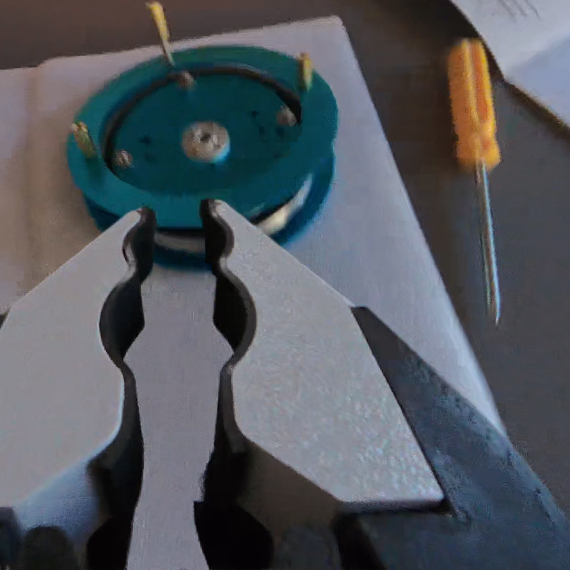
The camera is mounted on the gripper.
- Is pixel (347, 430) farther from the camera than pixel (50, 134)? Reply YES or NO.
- NO
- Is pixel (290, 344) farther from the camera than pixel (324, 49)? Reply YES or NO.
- NO
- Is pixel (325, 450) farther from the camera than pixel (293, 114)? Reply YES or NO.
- NO
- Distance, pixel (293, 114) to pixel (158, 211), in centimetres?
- Close to 8 cm.
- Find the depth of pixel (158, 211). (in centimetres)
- About 20 cm from the camera.
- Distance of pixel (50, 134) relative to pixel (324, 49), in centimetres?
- About 15 cm.
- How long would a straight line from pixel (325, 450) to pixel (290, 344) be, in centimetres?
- Roughly 2 cm in a straight line.
